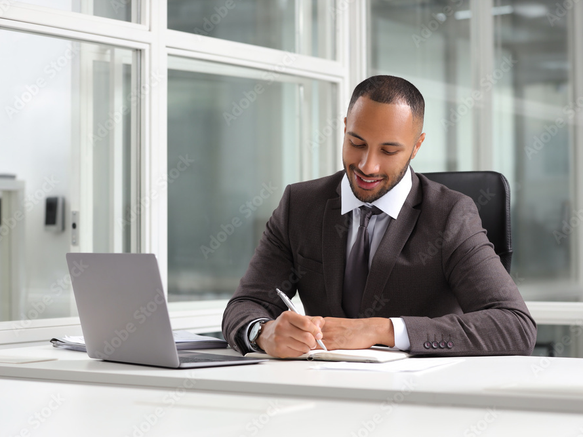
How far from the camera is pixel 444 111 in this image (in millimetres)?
3729

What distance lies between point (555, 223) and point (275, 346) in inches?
95.8

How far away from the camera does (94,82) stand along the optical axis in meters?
2.89

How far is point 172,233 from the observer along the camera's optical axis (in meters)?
3.12

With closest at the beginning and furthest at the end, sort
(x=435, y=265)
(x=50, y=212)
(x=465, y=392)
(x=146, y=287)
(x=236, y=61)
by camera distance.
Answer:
(x=465, y=392) → (x=146, y=287) → (x=435, y=265) → (x=50, y=212) → (x=236, y=61)

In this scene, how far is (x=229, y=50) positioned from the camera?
325cm

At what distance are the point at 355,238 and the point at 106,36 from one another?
5.10ft

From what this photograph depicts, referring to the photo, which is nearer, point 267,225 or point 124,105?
point 267,225

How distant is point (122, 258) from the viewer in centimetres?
125

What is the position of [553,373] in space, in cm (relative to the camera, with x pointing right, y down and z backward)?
(46, 27, -119)

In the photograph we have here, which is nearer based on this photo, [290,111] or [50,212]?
[50,212]

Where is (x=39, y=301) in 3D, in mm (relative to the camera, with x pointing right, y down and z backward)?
(-993, 328, -2722)

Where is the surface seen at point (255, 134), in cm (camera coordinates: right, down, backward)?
(-18, -43, -352)

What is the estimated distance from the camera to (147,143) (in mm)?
2989

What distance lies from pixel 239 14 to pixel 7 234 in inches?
60.5

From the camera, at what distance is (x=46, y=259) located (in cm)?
276

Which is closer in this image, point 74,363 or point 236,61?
point 74,363

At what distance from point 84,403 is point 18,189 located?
1.74 meters

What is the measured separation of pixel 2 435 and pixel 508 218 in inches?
56.4

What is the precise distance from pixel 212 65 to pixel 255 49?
237 millimetres

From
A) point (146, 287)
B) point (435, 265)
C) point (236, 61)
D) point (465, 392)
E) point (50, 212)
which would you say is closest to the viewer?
point (465, 392)

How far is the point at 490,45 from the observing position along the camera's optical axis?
3612 mm

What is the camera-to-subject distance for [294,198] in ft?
6.70
